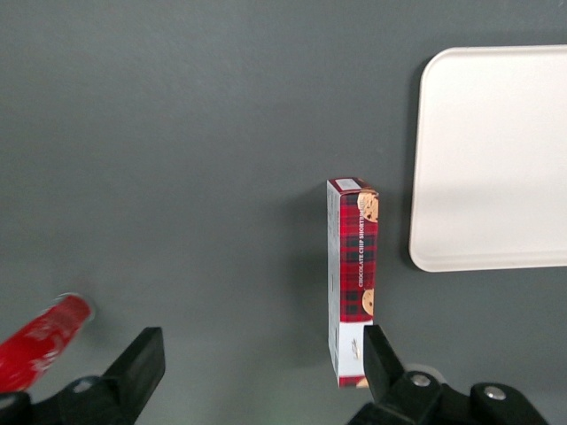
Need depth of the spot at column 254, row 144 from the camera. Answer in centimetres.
40.8 centimetres
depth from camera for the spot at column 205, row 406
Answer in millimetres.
510 millimetres
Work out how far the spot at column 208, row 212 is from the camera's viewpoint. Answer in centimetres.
42.8 centimetres
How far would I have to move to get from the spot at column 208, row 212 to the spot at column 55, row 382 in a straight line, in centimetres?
34.0 centimetres
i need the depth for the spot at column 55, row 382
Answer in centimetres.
48.8 centimetres
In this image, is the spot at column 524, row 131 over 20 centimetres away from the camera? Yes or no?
Yes
